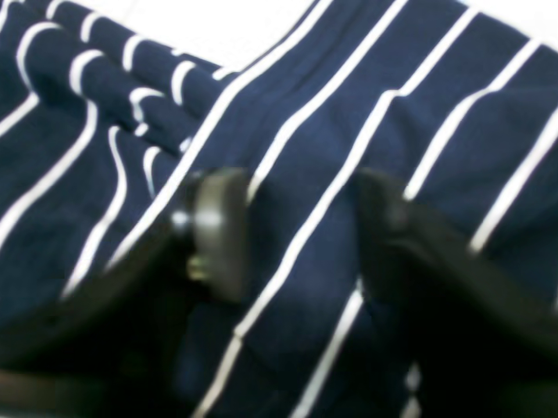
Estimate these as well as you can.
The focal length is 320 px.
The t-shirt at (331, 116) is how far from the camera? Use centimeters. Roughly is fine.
11 cm
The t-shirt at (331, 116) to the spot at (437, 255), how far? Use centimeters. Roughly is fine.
7 cm
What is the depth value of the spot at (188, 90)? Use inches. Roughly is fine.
5 in
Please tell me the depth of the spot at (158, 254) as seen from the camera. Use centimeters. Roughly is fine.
8 cm
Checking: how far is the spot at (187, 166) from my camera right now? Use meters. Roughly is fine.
0.12 m
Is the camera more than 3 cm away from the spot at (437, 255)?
yes
